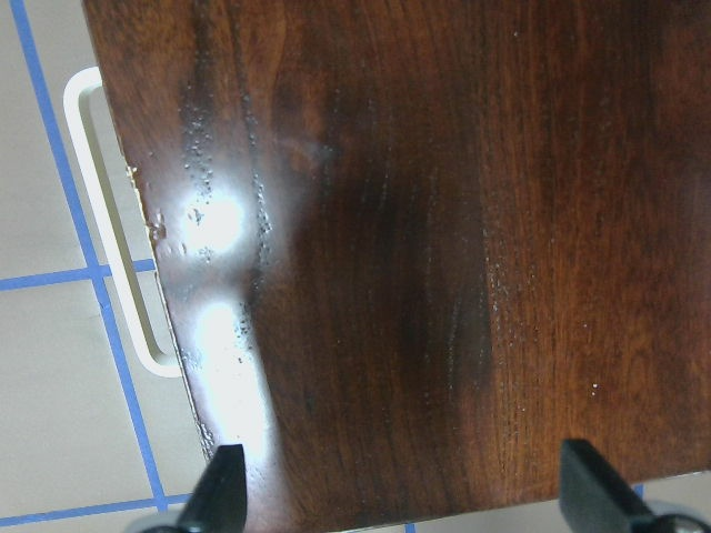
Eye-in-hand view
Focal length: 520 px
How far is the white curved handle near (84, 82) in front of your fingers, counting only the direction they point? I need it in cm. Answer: 10.5 cm forward.
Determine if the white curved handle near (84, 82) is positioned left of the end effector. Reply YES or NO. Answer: YES
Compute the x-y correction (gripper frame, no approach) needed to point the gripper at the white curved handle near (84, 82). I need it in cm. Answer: 14.6 cm left / 13.7 cm up.
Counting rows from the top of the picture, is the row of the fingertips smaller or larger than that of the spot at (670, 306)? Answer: Larger.
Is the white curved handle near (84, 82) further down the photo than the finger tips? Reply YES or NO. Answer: NO.
